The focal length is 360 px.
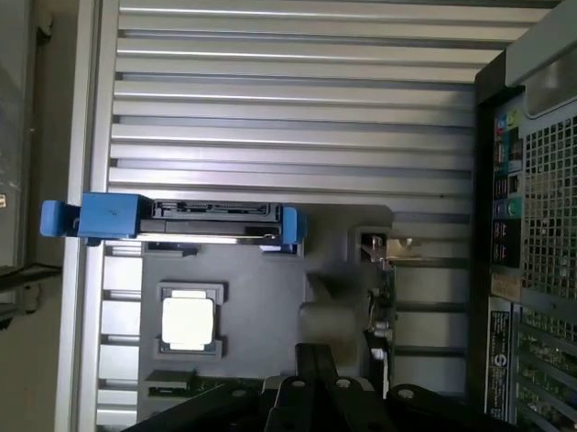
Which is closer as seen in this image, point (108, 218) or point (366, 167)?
point (108, 218)

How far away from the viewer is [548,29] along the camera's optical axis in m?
0.222

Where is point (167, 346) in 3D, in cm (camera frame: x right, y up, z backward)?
(-10.0, -10.8, -29.4)

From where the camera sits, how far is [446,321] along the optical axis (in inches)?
12.27

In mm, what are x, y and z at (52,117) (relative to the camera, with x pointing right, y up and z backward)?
(-757, 317, -1145)

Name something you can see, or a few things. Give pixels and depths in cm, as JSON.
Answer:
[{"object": "gpu", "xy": [379, 301], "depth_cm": 25.0}]

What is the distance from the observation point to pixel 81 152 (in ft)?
1.059

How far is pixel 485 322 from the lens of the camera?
295 mm

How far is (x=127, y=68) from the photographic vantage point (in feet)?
1.078

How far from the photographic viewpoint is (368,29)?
1.064 ft

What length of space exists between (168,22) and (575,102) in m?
0.324

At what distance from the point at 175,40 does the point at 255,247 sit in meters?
0.203

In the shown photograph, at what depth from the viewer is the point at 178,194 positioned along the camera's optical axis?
32.2 cm

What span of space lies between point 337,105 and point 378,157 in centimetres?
5.9

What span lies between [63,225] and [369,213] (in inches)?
9.02

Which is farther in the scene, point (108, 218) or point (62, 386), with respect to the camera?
point (62, 386)

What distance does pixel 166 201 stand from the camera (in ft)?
0.544

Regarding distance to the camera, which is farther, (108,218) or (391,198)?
(391,198)
